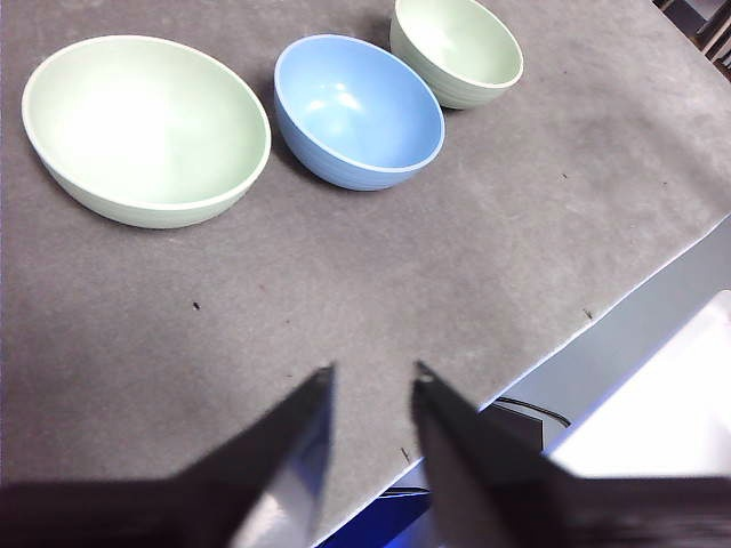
If we only count the gripper's forward direction, how far is the blue bowl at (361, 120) from the fingertips?
35.0 cm.

tell me up or down in the wrist image to point at the blue bowl
Up.

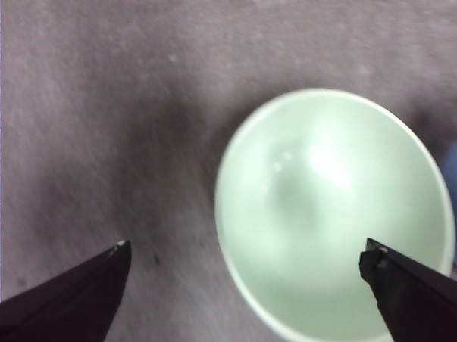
If we only count the gripper's forward direction, how far is the top green bowl at (323, 172) from the fingertips?
11.8 cm.

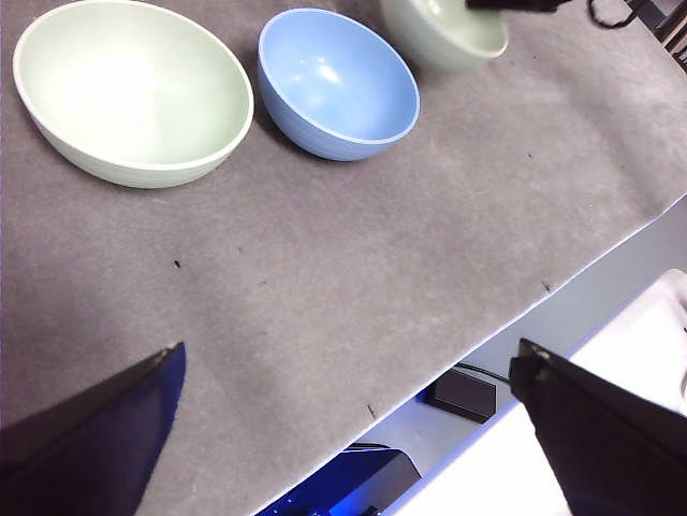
If we only count the gripper's forward direction, how far is the blue bowl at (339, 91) from the fingertips?
35.1 cm.

